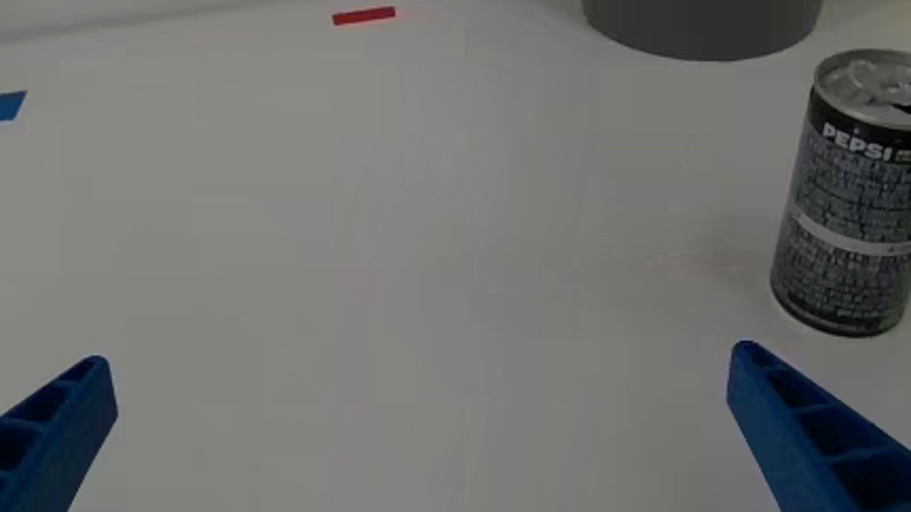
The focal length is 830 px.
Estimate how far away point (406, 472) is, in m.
0.290
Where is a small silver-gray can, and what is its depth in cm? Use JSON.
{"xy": [859, 193], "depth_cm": 29.1}
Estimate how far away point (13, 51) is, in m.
0.596
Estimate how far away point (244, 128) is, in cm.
48.6
